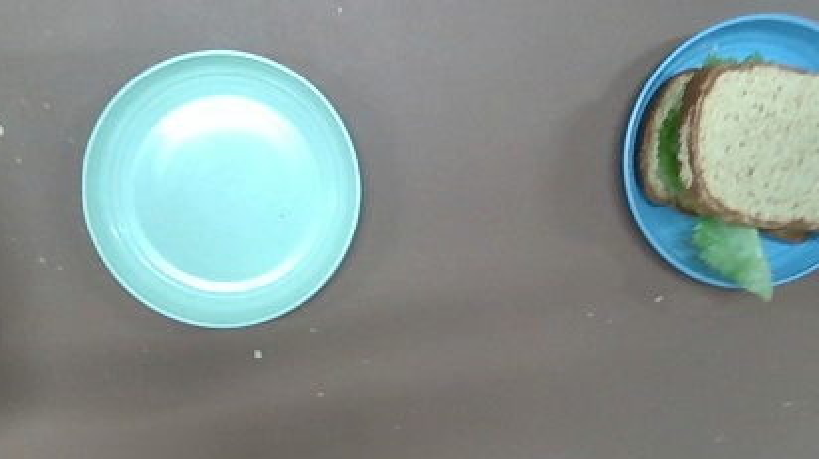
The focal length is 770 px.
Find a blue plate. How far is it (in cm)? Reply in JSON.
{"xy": [790, 40], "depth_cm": 56.5}
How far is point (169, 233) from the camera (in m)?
0.568
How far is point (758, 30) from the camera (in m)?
0.562
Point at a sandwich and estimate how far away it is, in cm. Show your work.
Position in the image: (750, 144)
Edge pixels: (740, 285), (755, 59)
Size in pixels = √((755 - 740)² + (285 - 59)²) = 226 px
Real size ≈ 15.4 cm
Distance from the camera = focal length × real size / size in pixels = 770 × 15.4 / 226 = 52.5 cm
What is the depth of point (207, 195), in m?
0.565
